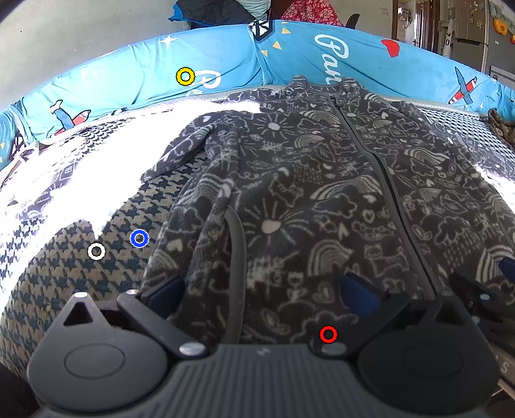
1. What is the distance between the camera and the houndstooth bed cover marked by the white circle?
Approximately 0.176 m.
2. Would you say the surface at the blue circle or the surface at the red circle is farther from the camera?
Probably the surface at the blue circle.
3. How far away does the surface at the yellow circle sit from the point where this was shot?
Roughly 0.425 m.
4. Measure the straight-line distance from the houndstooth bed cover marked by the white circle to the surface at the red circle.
My estimate is 0.196 m.
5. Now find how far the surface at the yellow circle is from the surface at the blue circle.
About 0.405 m apart.
